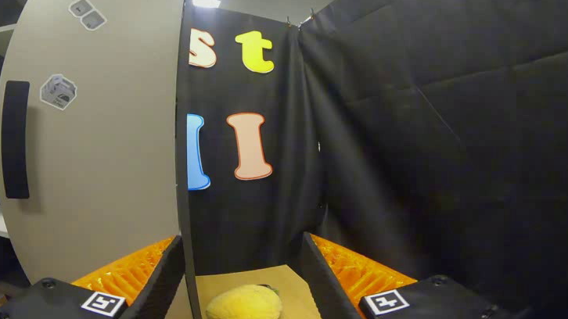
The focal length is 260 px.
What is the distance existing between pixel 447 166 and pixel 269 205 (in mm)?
692

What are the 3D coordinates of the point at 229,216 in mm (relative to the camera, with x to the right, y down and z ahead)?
(-204, 255, 937)

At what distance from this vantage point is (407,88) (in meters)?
0.72

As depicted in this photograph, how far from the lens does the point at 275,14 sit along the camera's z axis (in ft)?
4.21

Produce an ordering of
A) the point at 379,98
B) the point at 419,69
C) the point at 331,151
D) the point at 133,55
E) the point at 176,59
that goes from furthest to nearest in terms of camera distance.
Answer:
the point at 331,151
the point at 379,98
the point at 419,69
the point at 176,59
the point at 133,55

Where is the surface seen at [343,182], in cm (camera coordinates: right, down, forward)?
(24.8, 11.0, 100.9)

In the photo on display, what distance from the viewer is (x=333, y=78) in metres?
1.01

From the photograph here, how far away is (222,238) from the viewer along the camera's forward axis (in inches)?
36.26

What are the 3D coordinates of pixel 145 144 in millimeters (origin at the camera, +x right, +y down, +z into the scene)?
(-186, -20, 299)

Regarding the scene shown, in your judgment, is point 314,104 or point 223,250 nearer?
point 223,250

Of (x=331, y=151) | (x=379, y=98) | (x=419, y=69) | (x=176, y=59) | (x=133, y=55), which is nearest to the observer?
(x=133, y=55)

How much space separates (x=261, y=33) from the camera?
42.98 inches

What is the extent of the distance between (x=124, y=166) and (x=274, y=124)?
2.684 ft

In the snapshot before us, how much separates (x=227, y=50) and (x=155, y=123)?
84.0cm

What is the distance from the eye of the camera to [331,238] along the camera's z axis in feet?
3.50

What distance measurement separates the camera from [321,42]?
3.429 ft

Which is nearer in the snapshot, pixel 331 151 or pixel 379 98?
pixel 379 98

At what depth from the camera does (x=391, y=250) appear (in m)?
0.81

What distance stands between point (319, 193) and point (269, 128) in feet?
1.28

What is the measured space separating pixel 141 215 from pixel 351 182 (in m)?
0.82

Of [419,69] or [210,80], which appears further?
[210,80]

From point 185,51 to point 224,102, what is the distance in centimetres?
64.3

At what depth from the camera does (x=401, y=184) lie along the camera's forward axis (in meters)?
0.78
